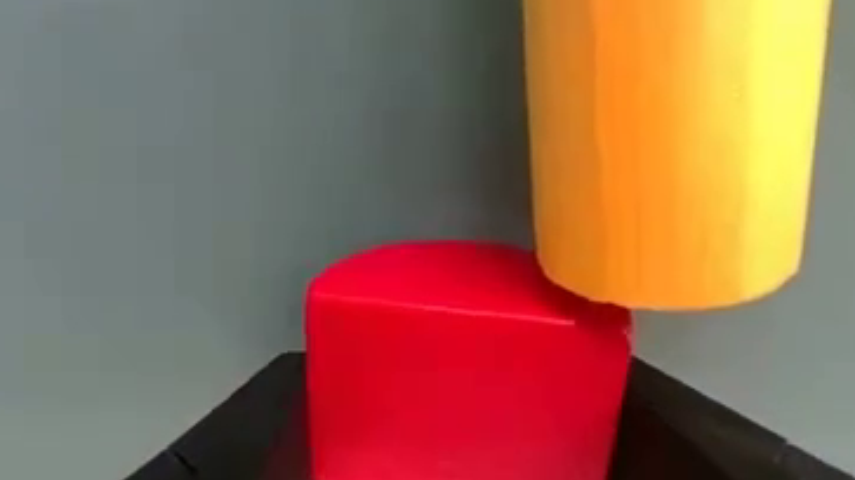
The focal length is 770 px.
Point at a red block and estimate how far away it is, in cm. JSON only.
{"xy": [467, 380], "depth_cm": 9.2}
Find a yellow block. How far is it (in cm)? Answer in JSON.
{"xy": [670, 57], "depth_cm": 7.0}
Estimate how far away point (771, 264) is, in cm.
7.8
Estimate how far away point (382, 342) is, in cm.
9.1
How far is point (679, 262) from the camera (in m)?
0.08
